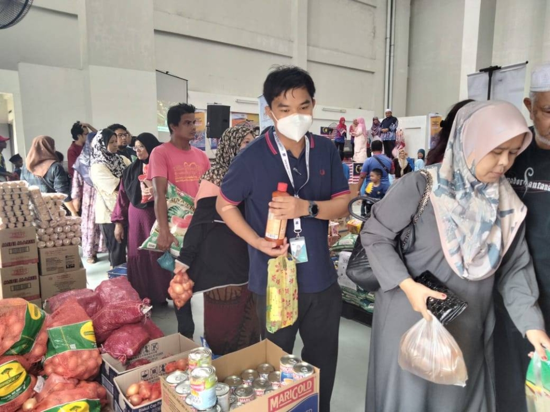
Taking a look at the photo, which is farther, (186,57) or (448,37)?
(448,37)

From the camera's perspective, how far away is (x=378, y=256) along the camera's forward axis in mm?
1239

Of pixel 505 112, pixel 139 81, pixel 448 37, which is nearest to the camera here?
pixel 505 112

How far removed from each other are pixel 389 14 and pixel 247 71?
251 inches

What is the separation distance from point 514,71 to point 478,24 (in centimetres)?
684

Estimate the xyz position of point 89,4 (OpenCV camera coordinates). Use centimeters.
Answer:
(-306, -333, 609)

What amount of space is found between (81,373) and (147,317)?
494 mm

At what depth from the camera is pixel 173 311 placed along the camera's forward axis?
3.18 meters

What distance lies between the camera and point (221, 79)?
9531 millimetres

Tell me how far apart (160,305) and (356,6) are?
40.4ft

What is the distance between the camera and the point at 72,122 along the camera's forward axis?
6812 mm

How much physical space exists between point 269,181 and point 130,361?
116cm

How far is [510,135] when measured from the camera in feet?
3.37

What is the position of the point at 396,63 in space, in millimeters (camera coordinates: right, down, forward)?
(4302, -5063, 13086)

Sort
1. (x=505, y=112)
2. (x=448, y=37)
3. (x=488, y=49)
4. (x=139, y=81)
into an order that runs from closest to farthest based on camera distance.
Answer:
(x=505, y=112)
(x=139, y=81)
(x=488, y=49)
(x=448, y=37)

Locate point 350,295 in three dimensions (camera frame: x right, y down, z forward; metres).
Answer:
(0.61, 0.72, 2.96)

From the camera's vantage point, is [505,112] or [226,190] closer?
[505,112]

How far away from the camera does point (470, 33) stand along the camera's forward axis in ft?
26.4

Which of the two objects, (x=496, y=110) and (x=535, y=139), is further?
(x=535, y=139)

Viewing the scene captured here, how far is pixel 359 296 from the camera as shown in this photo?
2.89 metres

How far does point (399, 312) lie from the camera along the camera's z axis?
129cm

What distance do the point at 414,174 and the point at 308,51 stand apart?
11.0m

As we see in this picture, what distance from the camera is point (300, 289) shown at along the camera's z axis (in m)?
1.44
